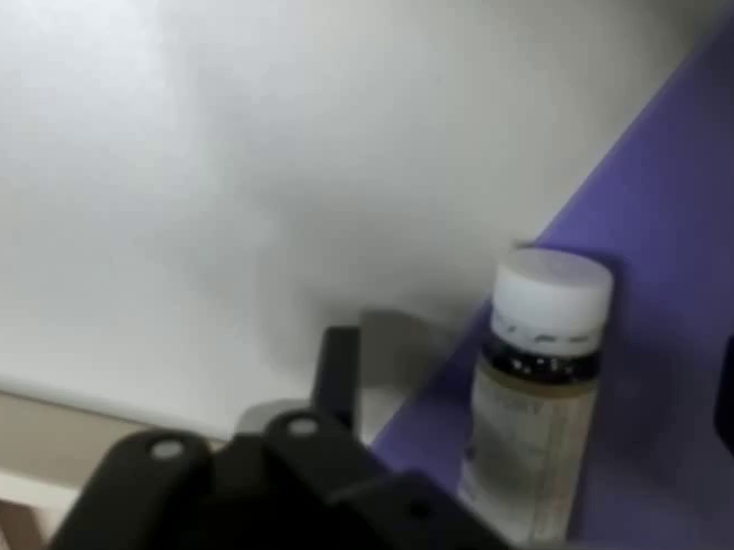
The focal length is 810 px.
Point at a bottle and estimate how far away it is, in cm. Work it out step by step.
Pixel: (538, 365)
Edge pixels: (472, 385), (592, 408)
Apparent size = √((592 - 472)² + (408 - 385)²) = 122 px
Actual size ≈ 2.3 cm
Depth = focal length · actual size / apparent size = 810 · 2.3 / 122 = 15.3 cm
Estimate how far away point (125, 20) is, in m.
0.15
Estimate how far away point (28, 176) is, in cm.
16.0
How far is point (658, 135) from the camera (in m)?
0.16
